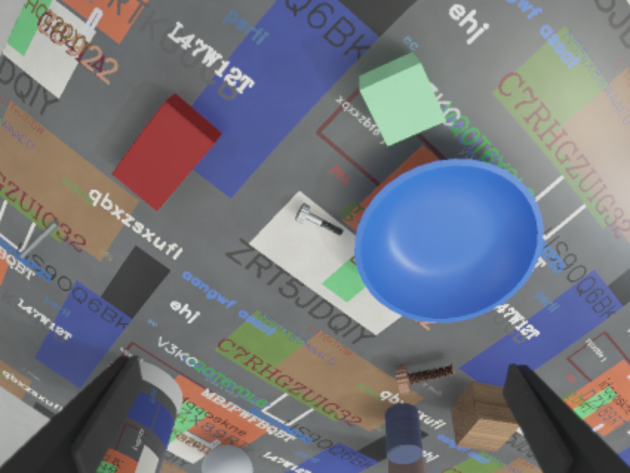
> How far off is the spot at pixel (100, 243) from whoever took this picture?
259 millimetres
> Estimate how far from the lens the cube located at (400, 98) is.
180 millimetres
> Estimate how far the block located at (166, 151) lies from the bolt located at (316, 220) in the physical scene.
79 millimetres
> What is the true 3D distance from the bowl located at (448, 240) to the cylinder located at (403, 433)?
135 millimetres
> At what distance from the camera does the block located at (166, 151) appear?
211 millimetres
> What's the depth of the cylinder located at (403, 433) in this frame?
288 millimetres
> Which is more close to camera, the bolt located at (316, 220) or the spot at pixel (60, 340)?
the bolt located at (316, 220)
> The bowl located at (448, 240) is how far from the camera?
237 millimetres
